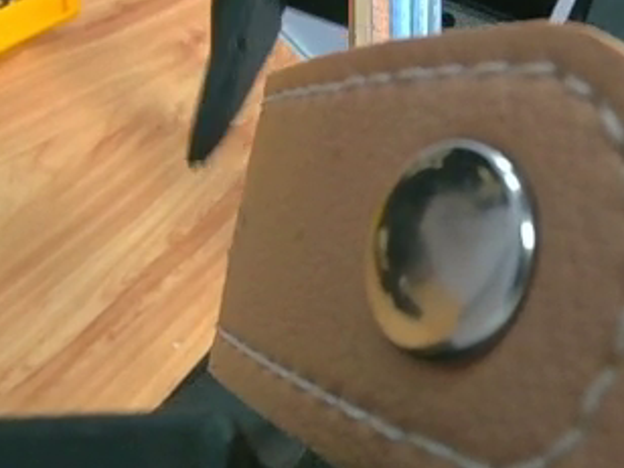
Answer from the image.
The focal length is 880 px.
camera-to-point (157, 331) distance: 24 inches
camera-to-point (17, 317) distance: 22 inches
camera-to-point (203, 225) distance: 27 inches
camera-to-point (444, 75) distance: 2 inches
